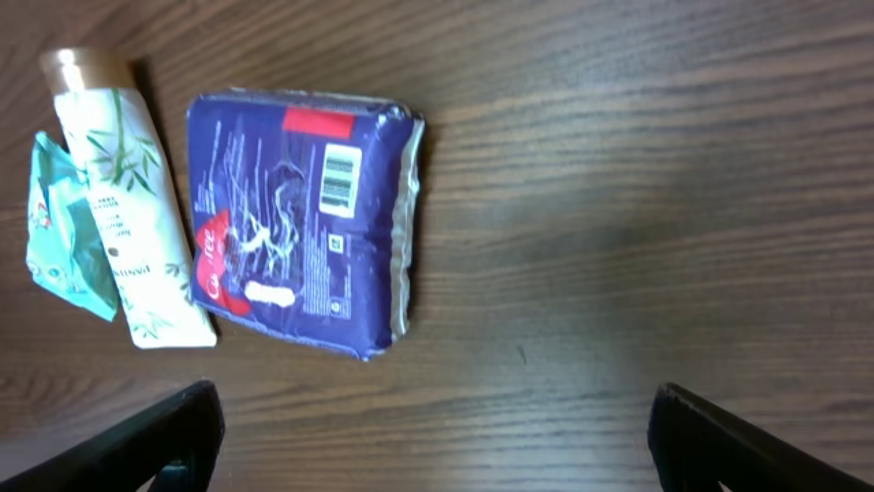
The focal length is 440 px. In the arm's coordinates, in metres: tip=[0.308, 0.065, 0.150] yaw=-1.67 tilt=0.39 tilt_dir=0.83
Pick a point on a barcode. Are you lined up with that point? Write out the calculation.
Barcode: at (342, 170)
Spot straight below the gripper: (526, 253)
Offset right in the image ≈ -0.083 m
Offset up in the image ≈ 0.045 m
Image right, in the arm's axes = (cos(yaw), sin(yaw)) = (cos(-1.67), sin(-1.67)) = (-0.099, -0.995)
Image up, in the arm's axes = (-sin(yaw), cos(yaw)) = (0.995, -0.099)
Move = offset right × image right + offset up × image up = -0.083 × (-0.099, -0.995) + 0.045 × (0.995, -0.099) = (0.053, 0.078) m
Target = tip + move = (0.308, 0.065) + (0.053, 0.078) = (0.361, 0.143) m
Distance to move = √(0.053² + 0.078²) = 0.094 m
Lined up (within 0.02 m)? 0.094 ≥ 0.02, so no
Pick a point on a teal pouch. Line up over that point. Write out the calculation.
Teal pouch: at (68, 264)
Spot straight below the gripper: (526, 253)
Offset right in the image ≈ -0.332 m
Offset up in the image ≈ -0.029 m
Image right, in the arm's axes = (cos(yaw), sin(yaw)) = (cos(-1.67), sin(-1.67)) = (-0.099, -0.995)
Image up, in the arm's axes = (-sin(yaw), cos(yaw)) = (0.995, -0.099)
Move = offset right × image right + offset up × image up = -0.332 × (-0.099, -0.995) + (-0.029) × (0.995, -0.099) = (0.004, 0.333) m
Target = tip + move = (0.308, 0.065) + (0.004, 0.333) = (0.312, 0.398) m
Distance to move = √(0.004² + 0.333²) = 0.333 m
Lined up already (within 0.02 m)? 0.333 ≥ 0.02, so no
